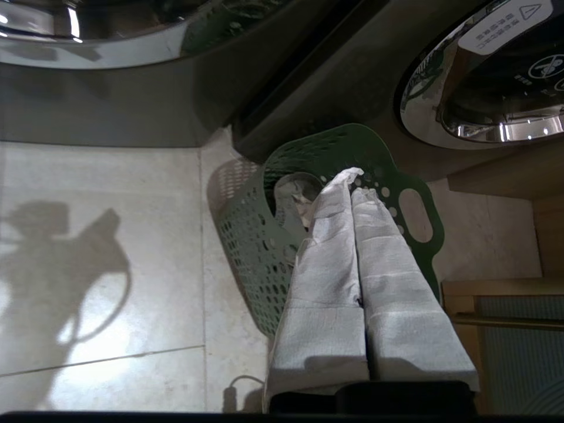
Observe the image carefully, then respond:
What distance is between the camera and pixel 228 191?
2.820 feet

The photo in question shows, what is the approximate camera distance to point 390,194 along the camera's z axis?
67.2 cm

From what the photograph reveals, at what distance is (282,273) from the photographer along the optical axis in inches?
22.51

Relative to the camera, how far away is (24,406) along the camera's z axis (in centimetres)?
62.3

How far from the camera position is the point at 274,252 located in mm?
570

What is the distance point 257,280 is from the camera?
2.217 feet

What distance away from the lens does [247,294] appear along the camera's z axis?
75.0 centimetres

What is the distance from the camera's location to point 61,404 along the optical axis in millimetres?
643

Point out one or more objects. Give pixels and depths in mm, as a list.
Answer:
- clothes (291,190): 799 mm
- basket (255,235): 618 mm
